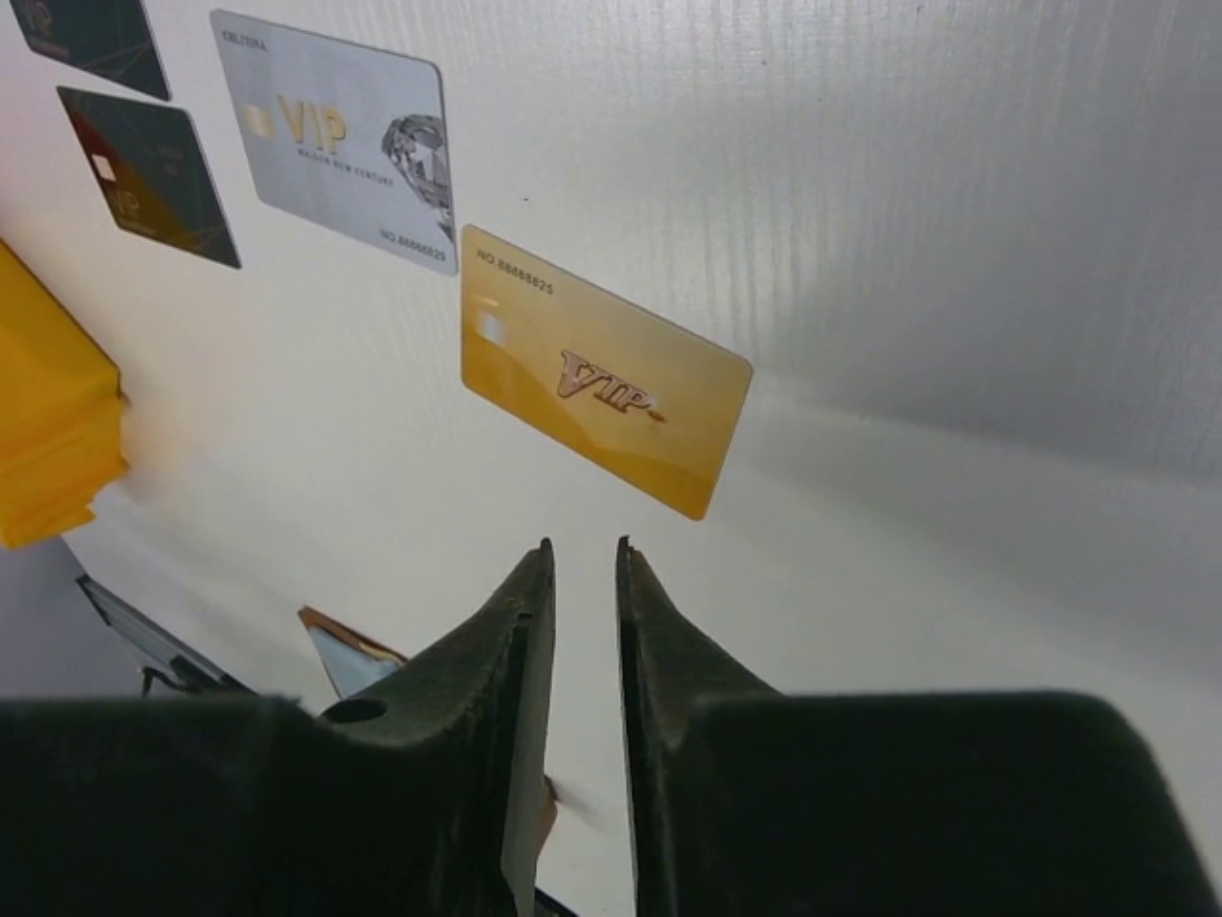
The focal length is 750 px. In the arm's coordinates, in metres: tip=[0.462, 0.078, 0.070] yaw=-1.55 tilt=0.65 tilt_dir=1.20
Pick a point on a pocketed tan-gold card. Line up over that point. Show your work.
Pocketed tan-gold card: at (642, 396)
Where the gripper would land: (714, 435)
Error right in the picture ~ -0.021 m
Error up in the picture ~ 0.004 m
Picture right, in the arm's axes = (cos(yaw), sin(yaw)) = (cos(-1.55), sin(-1.55)) = (0.021, -1.000)
Picture up, in the arm's axes = (-sin(yaw), cos(yaw)) = (1.000, 0.021)
Move = error right * picture right + error up * picture up = -0.021 * (0.021, -1.000) + 0.004 * (1.000, 0.021) = (0.004, 0.021) m
Goal = tip + move = (0.462, 0.078) + (0.004, 0.021) = (0.466, 0.099) m
Distance to move = sqrt(0.004**2 + 0.021**2) = 0.021 m
Lined up before moving (within 0.02 m)? 0.021 >= 0.02, so no
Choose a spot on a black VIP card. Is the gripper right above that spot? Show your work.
Black VIP card: at (142, 148)
Where the gripper would land: (714, 435)
Error right in the picture ~ -0.229 m
Error up in the picture ~ 0.040 m
Picture right, in the arm's axes = (cos(yaw), sin(yaw)) = (cos(-1.55), sin(-1.55)) = (0.021, -1.000)
Picture up, in the arm's axes = (-sin(yaw), cos(yaw)) = (1.000, 0.021)
Move = error right * picture right + error up * picture up = -0.229 * (0.021, -1.000) + 0.040 * (1.000, 0.021) = (0.035, 0.230) m
Goal = tip + move = (0.462, 0.078) + (0.035, 0.230) = (0.497, 0.308) m
Distance to move = sqrt(0.035**2 + 0.230**2) = 0.233 m
Lined up (within 0.02 m)? 0.233 >= 0.02, so no
